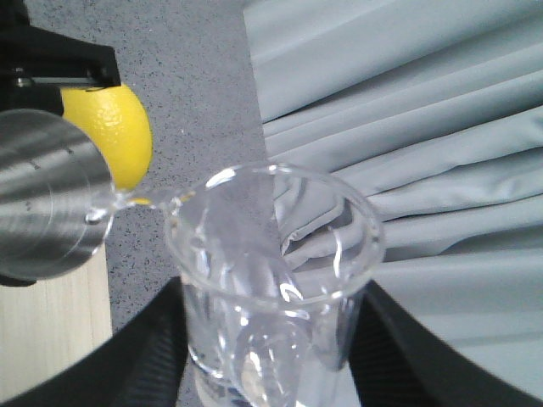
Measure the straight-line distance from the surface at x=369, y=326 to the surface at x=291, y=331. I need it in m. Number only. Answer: 0.02
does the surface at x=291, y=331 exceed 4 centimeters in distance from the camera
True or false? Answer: True.
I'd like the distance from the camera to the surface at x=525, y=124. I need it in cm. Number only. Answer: 46
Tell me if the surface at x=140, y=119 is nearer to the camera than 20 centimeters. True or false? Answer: False.
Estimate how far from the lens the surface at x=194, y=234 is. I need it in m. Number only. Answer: 0.11
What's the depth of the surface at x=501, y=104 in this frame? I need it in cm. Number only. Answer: 48
